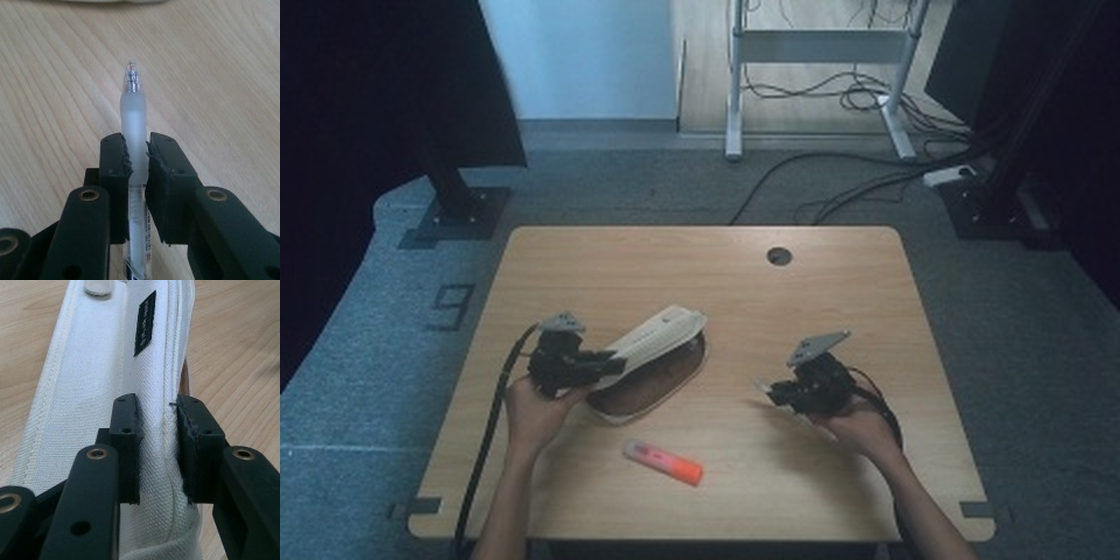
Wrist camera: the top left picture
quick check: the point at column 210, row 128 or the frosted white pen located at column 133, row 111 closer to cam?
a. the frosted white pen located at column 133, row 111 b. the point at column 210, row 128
a
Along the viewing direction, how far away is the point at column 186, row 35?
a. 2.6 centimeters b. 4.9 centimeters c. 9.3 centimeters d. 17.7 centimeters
d
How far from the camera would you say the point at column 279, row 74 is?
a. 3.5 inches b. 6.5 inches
b
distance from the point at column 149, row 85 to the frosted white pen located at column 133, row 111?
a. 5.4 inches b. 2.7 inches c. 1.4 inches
b
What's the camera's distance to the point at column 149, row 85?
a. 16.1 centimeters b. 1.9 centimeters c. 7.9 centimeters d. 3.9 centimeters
a
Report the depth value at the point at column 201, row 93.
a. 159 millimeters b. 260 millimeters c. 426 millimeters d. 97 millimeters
a
